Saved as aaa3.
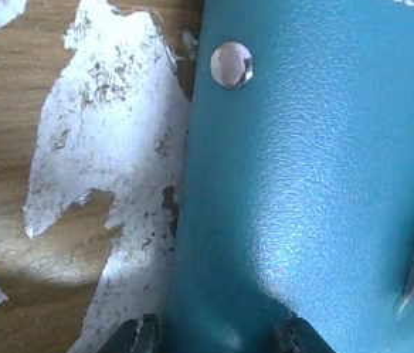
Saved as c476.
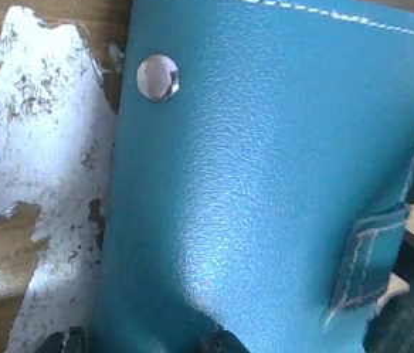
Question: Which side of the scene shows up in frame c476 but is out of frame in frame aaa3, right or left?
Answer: right

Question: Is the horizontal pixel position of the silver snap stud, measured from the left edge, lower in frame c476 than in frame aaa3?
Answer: yes

